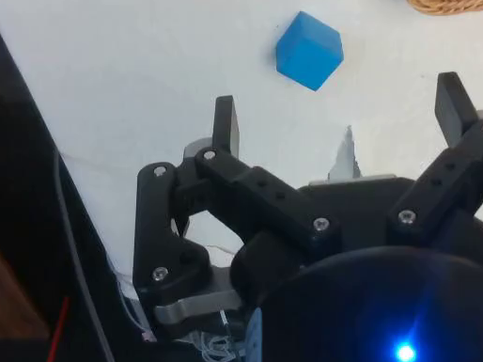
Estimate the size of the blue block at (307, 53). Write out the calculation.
True size ≈ 6.8 cm
Endpoints: (292, 79), (325, 24)
Apparent size = √((325 - 292)² + (79 - 24)²) = 64 px
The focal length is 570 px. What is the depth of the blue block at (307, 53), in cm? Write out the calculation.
Distance from the camera = focal length × true size / apparent size = 570 × 6.8 / 64 = 60.6 cm
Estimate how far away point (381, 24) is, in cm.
59.6
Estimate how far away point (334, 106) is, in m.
0.674
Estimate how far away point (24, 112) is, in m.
1.511
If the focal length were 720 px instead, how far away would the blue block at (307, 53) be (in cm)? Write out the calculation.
Distance from the camera = focal length × true size / apparent size = 720 × 6.8 / 64 = 76.5 cm
